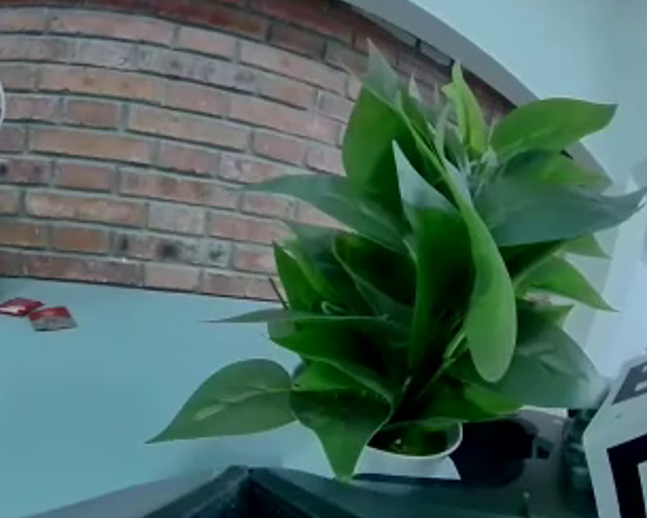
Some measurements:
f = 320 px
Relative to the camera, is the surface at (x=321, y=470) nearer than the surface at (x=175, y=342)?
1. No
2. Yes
2.
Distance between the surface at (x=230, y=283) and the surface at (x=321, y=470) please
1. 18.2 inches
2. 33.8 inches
1.
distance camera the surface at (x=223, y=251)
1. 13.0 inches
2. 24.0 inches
2.
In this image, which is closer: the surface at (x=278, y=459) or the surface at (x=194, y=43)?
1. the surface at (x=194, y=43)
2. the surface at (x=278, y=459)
2.
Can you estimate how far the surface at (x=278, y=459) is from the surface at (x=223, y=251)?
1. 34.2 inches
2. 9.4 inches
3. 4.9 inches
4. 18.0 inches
4.
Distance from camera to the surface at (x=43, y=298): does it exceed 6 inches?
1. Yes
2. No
1.
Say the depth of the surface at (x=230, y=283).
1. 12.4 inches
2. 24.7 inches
2.
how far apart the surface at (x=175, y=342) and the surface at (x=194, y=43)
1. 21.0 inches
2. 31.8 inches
1.
